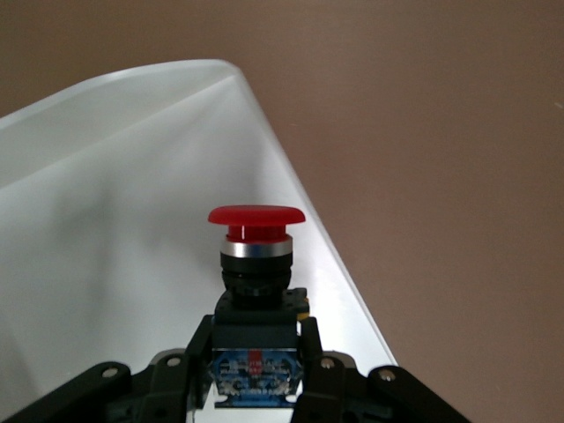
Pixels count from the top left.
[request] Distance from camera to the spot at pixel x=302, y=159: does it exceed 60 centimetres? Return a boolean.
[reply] False
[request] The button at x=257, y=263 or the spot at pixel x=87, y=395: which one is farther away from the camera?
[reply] The button at x=257, y=263
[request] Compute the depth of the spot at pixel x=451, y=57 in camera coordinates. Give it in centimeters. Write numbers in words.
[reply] Thirty-five centimetres
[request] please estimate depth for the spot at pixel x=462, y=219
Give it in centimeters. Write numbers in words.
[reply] Thirty-seven centimetres
